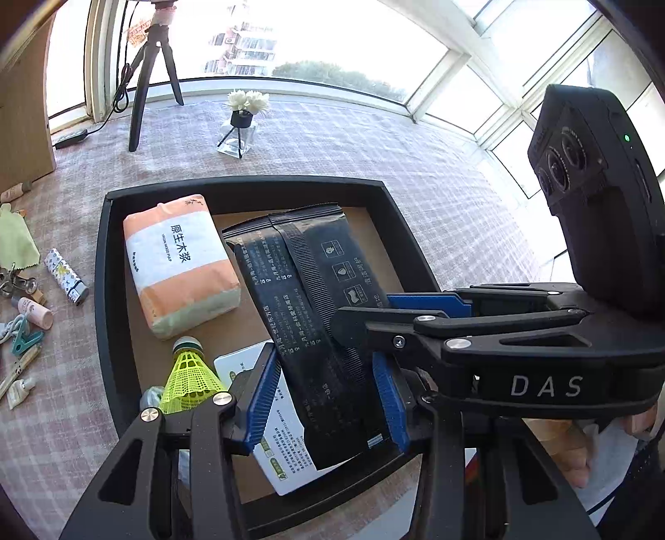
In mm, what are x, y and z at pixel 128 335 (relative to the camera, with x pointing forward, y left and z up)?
(169, 175, -47)

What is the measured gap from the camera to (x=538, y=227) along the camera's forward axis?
101.2 centimetres

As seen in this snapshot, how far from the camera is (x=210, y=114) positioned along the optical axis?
13.22 inches

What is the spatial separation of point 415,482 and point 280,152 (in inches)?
19.37

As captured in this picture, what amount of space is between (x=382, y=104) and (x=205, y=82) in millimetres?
513

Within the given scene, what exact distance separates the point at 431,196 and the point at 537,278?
1.749ft

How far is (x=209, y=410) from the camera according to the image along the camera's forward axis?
0.069 meters

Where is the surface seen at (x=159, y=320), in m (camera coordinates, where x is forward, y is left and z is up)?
(0.160, 0.126, -0.029)

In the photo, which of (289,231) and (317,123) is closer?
(289,231)

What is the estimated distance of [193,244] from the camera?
0.187 m

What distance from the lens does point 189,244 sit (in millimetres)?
185

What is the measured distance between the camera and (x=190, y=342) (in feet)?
0.580

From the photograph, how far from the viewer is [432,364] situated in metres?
0.068

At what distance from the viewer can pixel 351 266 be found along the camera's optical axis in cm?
14.4

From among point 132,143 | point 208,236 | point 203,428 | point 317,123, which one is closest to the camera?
point 203,428

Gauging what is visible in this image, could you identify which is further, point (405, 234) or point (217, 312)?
point (405, 234)

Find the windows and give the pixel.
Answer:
(478,52)

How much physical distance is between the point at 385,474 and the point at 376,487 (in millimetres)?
63
